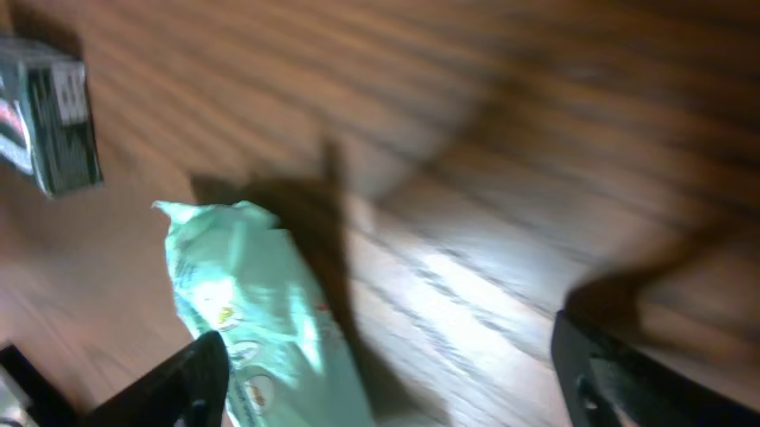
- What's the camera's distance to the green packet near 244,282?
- 12.2 centimeters
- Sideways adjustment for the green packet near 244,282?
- 4.2 centimeters to the left
